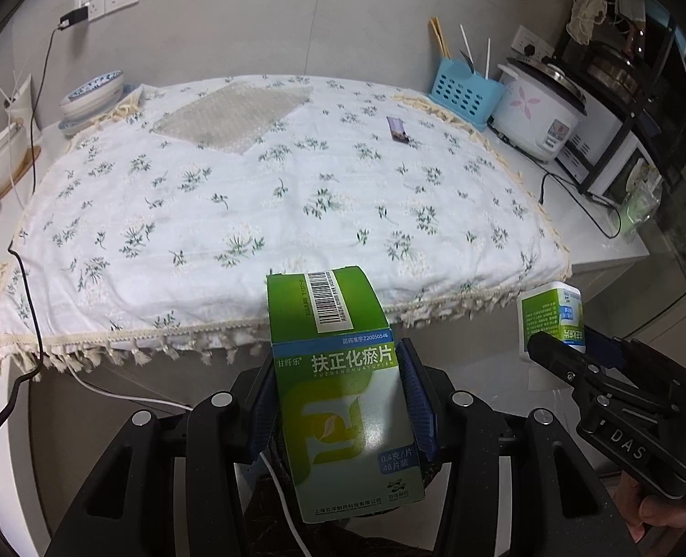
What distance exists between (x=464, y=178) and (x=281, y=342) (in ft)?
1.300

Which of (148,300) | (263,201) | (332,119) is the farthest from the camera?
(332,119)

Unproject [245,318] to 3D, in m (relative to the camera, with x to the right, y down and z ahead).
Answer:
(-0.084, 0.034, 0.234)

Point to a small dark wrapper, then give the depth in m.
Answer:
(399,129), 0.420 m

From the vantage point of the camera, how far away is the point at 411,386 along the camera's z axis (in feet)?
0.304

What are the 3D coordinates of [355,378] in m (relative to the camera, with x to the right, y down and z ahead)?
(0.005, 0.036, 0.098)

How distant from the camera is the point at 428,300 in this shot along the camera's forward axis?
11.38 inches

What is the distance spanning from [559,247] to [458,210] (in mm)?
203

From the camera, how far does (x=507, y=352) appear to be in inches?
46.53

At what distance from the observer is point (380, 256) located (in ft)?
0.859

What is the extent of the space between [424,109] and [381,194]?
14.26 inches

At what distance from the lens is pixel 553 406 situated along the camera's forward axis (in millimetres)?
1069

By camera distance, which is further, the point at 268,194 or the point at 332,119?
the point at 332,119

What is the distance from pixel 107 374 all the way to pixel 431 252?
0.565 meters

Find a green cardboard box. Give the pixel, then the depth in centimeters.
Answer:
[344,382], 9.6 centimeters

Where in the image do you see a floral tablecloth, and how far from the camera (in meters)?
(298,200), 0.286 meters

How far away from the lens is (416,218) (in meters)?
0.308

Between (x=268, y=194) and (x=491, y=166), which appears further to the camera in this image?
(x=491, y=166)

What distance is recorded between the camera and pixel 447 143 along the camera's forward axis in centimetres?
44.3

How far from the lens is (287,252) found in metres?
0.243
